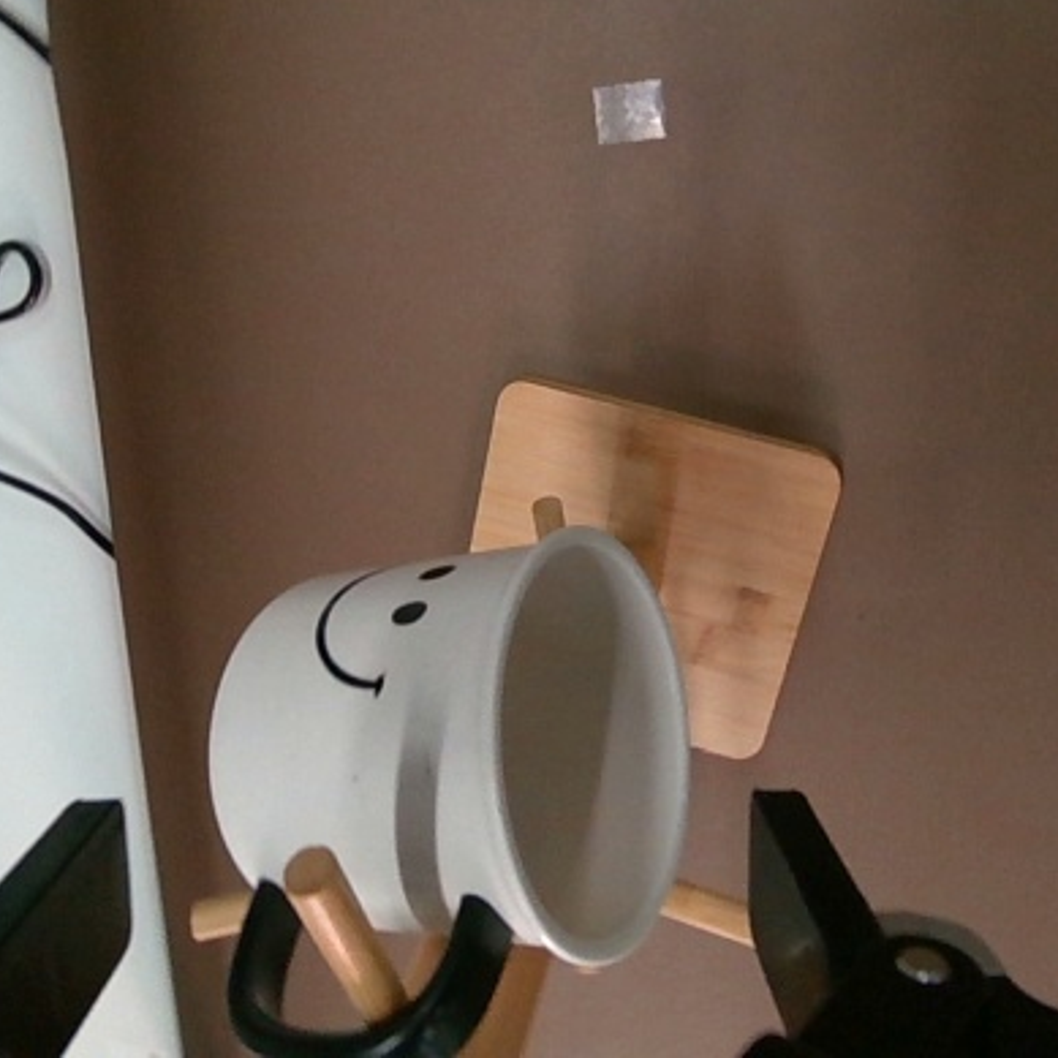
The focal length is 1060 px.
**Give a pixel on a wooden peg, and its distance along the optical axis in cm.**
(x=330, y=931), 18.2 centimeters

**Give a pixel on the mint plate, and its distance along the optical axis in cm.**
No mint plate in this image

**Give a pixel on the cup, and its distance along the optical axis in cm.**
(x=422, y=749), 20.4 centimeters

